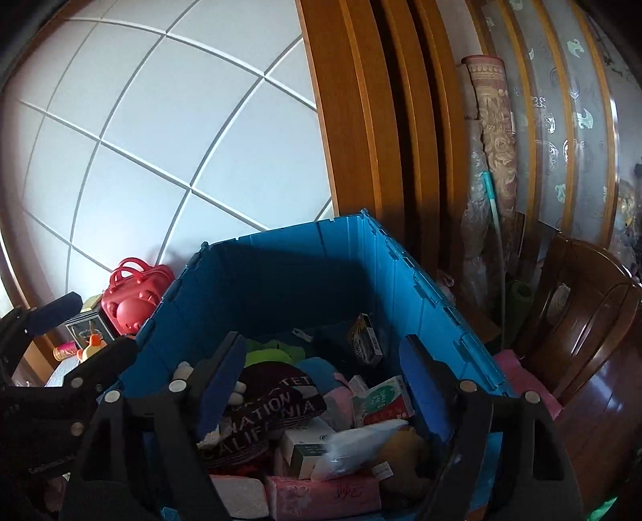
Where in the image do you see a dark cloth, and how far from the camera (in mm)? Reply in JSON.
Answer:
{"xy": [265, 417], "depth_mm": 256}

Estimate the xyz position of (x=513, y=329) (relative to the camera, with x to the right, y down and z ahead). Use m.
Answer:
(0.936, 0.284, 0.905)

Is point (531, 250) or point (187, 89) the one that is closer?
point (187, 89)

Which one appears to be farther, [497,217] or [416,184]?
[497,217]

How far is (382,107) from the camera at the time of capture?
1.813ft

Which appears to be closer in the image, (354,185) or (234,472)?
(234,472)

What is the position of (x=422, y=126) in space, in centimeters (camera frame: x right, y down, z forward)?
(30.4, -43.3, 60.2)

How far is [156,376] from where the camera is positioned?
0.846 feet

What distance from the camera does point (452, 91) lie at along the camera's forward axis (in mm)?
559

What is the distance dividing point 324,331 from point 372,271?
23.0 centimetres

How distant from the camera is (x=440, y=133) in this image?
64.5 cm

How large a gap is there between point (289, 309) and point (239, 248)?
208 mm

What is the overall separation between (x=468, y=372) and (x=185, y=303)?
42.7cm

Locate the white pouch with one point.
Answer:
(353, 445)

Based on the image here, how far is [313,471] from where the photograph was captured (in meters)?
0.200

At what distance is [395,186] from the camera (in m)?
0.671

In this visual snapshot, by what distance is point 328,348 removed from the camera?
20.99 inches

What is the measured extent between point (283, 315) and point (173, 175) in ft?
1.807

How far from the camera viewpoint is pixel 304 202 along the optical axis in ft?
2.560
